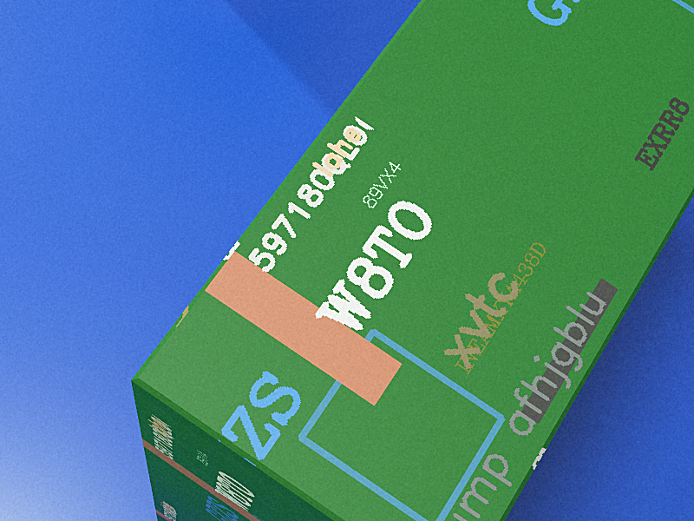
the spot at column 462, row 405 camera depth (m): 0.174
sensor-to-spot at column 352, row 209 distance (m): 0.183
farther from camera (the spot at column 100, row 482 vs the spot at column 173, row 498): spot at column 100, row 482
camera-to-spot at column 419, row 234 distance (m): 0.183
more distant of the spot at column 474, row 407 / the spot at column 88, row 219: spot at column 88, row 219
